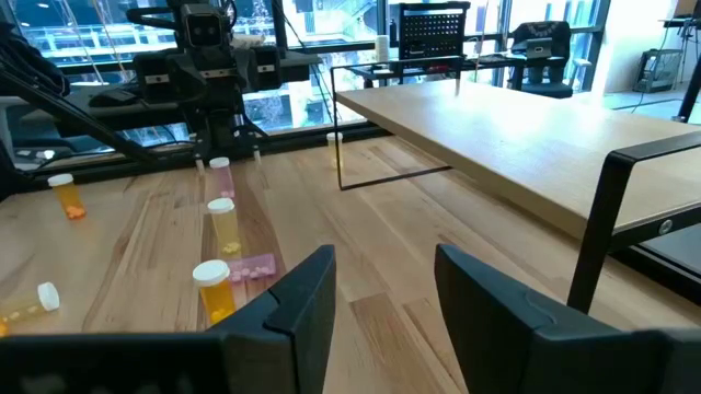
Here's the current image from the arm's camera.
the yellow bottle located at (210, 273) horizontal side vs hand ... left
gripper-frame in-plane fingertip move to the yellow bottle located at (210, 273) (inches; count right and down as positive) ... (-4.9, 3.7)
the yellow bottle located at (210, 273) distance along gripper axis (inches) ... 5.5
